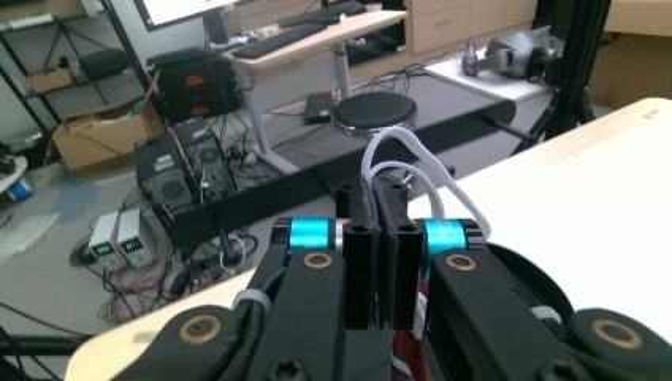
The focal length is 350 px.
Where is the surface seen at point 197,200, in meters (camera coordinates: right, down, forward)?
(-0.584, 0.042, 1.442)

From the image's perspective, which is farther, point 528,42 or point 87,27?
point 87,27

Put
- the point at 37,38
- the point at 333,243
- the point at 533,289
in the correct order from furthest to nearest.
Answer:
the point at 37,38 > the point at 533,289 > the point at 333,243

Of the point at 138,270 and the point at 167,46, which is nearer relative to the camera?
the point at 138,270

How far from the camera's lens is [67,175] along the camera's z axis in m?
2.256

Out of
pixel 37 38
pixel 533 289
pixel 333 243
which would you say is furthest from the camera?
pixel 37 38

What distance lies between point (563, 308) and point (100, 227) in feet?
5.323

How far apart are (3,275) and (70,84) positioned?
1.317 m

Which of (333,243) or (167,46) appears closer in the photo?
(333,243)

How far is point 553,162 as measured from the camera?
0.511 meters

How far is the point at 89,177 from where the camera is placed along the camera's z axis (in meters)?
2.193

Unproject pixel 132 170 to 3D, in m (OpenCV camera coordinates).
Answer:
(-1.293, -0.127, 2.169)

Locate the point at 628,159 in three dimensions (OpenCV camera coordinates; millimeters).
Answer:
(407, -43, 475)

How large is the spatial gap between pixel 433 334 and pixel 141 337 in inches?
16.04

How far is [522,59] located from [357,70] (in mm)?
1132

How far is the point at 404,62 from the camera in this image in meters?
2.779

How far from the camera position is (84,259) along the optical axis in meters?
1.520

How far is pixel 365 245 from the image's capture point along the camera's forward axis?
7.9cm

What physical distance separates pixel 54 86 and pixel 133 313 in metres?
1.855

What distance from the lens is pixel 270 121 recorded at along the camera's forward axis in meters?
2.433

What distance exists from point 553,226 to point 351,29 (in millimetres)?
1267

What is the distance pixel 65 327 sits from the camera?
1.255 m

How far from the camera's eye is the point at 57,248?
5.381ft
